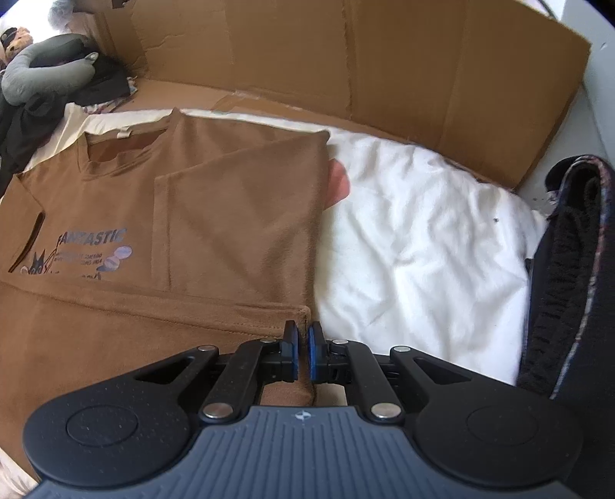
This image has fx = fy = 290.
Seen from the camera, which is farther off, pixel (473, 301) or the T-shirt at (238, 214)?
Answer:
the T-shirt at (238, 214)
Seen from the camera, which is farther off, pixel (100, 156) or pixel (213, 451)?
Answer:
pixel (100, 156)
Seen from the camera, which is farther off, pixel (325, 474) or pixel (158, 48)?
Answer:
pixel (158, 48)
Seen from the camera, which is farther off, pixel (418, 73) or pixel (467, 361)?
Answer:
pixel (418, 73)
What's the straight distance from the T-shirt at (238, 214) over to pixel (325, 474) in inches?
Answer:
roughly 8 in
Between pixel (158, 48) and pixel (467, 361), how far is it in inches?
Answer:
roughly 26 in
